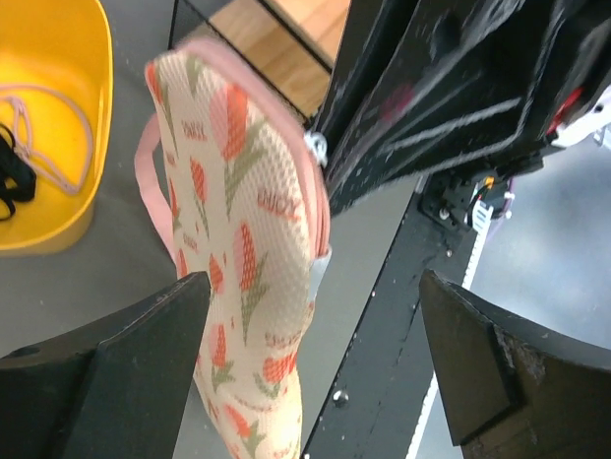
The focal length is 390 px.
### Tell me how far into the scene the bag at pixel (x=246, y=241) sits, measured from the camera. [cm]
14.2 centimeters

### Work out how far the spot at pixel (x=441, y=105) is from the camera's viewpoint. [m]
0.122 meters

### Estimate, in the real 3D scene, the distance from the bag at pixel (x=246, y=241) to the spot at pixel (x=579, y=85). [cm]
11.6 centimeters

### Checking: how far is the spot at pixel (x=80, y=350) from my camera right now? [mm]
76 millimeters

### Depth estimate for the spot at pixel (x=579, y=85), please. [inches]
4.3 inches

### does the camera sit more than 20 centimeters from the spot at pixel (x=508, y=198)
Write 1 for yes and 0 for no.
1

